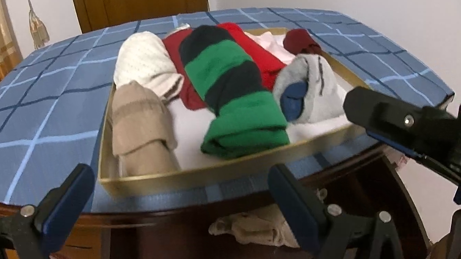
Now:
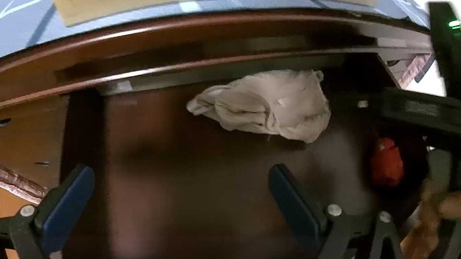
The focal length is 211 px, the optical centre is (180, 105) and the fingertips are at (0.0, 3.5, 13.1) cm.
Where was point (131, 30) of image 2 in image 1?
[167, 212]
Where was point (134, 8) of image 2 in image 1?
[169, 192]
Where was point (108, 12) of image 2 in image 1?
[148, 194]
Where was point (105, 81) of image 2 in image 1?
[142, 224]
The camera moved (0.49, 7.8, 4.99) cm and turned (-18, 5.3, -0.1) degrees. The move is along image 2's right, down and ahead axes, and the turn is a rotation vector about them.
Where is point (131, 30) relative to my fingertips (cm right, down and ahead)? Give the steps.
Match in image 1: (167, 212)
Lens distortion: too large to triangulate
Depth by eye ≈ 11.7 cm
Right of the camera ≈ -2.9 cm
Down from the camera ≈ -4.5 cm
Offset = (right, down, depth) - fingertips = (-2.9, -4.5, 11.7) - (0.0, 3.5, 13.1) = (-2.9, -8.0, -1.4) cm
If I closed now, would that point be between the fingertips? no
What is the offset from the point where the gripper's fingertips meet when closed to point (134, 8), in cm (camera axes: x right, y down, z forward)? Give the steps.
Match in image 1: (169, 192)
Lens distortion: too large to triangulate
Depth by eye ≈ 11.9 cm
Right of the camera ≈ -2.9 cm
Down from the camera ≈ -6.0 cm
Offset = (right, down, depth) - fingertips = (-2.9, -6.0, 11.9) - (0.0, 3.5, 13.1) = (-2.9, -9.5, -1.2) cm
If I closed now, would that point be between the fingertips? no
